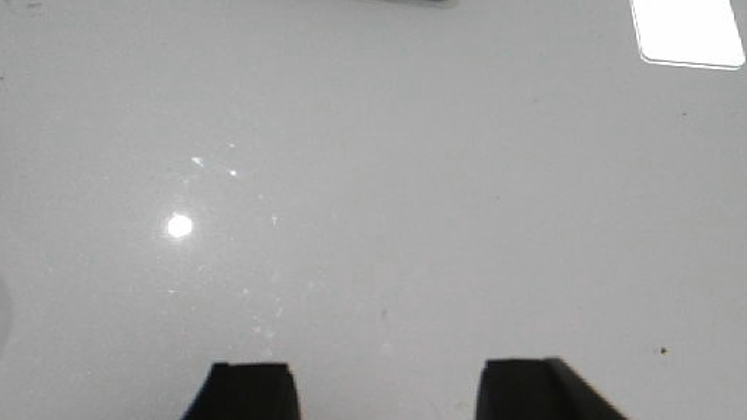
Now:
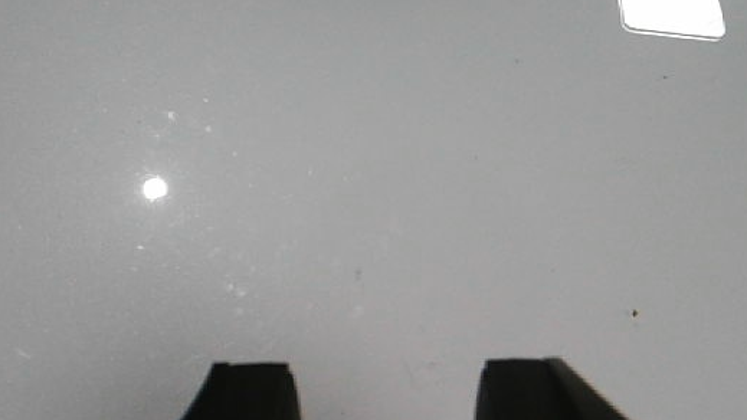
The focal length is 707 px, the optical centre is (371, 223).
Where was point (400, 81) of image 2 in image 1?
[421, 121]
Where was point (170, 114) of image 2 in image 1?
[198, 160]
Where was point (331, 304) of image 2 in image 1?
[358, 343]
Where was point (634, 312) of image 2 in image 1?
[662, 349]
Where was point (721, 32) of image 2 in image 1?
[741, 61]
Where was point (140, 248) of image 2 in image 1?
[169, 290]
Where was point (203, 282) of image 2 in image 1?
[231, 323]
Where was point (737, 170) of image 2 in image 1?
out of view
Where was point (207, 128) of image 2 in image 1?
[234, 172]
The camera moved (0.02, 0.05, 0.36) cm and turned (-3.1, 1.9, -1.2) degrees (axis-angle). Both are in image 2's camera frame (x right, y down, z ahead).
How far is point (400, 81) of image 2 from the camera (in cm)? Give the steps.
Same point in image 1: (421, 121)
Lens distortion: small
Without the rotation = (421, 121) rotated by (3.1, -1.9, 1.2) degrees = (400, 83)
Disparity in y = 83 − 81 = 2 px, too small to triangulate
Depth by eye ≈ 44.9 cm
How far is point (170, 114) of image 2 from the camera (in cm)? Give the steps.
Same point in image 1: (198, 160)
Lens distortion: small
Without the rotation = (198, 160) rotated by (3.1, -1.9, 1.2) degrees = (174, 117)
Disparity in x = 174 − 170 = 4 px, too small to triangulate
Depth by eye ≈ 42.3 cm
